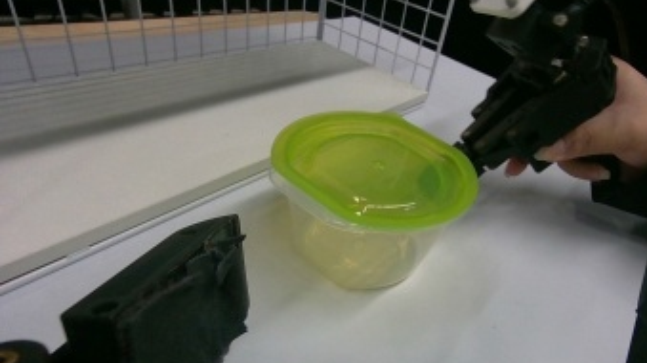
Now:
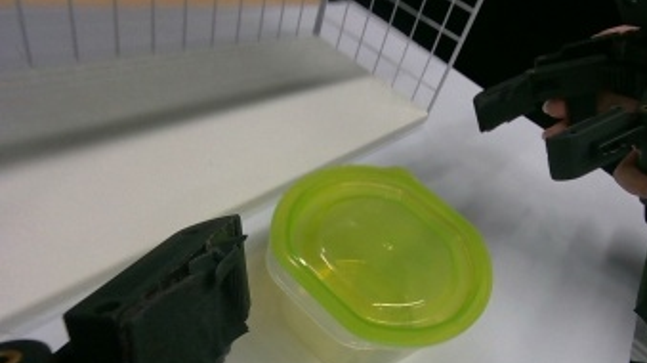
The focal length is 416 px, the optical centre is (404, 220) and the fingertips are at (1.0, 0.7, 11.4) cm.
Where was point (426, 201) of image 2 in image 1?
[414, 133]
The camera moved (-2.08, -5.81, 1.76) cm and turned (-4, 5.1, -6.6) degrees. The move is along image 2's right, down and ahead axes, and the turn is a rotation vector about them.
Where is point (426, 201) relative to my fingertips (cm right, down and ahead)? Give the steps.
In image 1: (414, 133)
Lens distortion: small
Corrected for the turn = (414, 133) rotated by (4, -5.1, 6.6) degrees = (389, 102)
Parallax in y = 102 - 201 = -99 px
Pixels from centre = 102 - 220 = -118 px
Depth = (focal length * move down - pixels from centre * move ahead) / parallax = (416 * (-5.81) - (-118) * 1.76) / (-99) = (-2416.96 - (-207.68)) / (-99) = -2209.28 / (-99) = 22.3 cm
Right of the camera = (x - centre x) * depth / focal length = (426 - 404) * 22.3 / 416 = 1.2 cm
Down from the camera = (y - centre y) * depth / focal length = (201 - 220) * 22.3 / 416 = -1.0 cm
From the fingertips = (right, down, depth) - fingertips = (1.2, -1.0, 22.3) - (1.0, 0.7, 11.4) = (0.2, -1.7, 10.9) cm
Between the fingers? no
